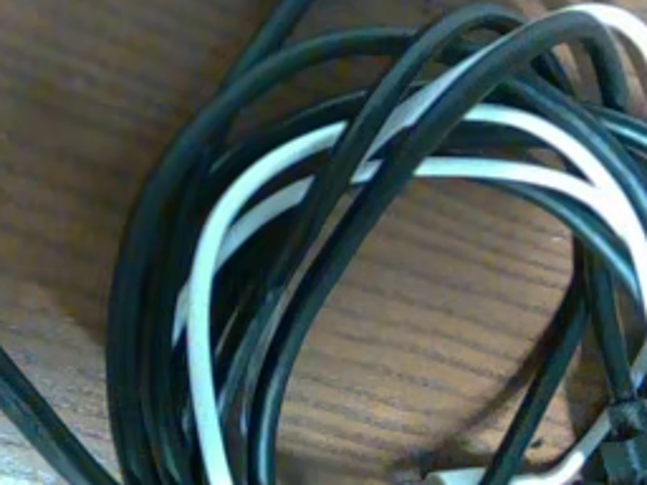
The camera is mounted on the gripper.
Of the surface at (216, 127) and the surface at (451, 236), the one in front from the camera's view is the surface at (216, 127).
The camera sees the surface at (281, 97) at a depth of 137 mm.
Going straight from the surface at (387, 347) to the surface at (271, 59) covers 57 mm.
Of the surface at (387, 347) and the surface at (271, 59), the one nearer the lens is the surface at (271, 59).
The actual distance between the surface at (281, 97) and the surface at (423, 82) is close to 23 mm.
From the lens, the surface at (423, 82) is about 138 mm away.
Taking depth into account, the surface at (13, 157) and the surface at (451, 236) are 80 mm apart.
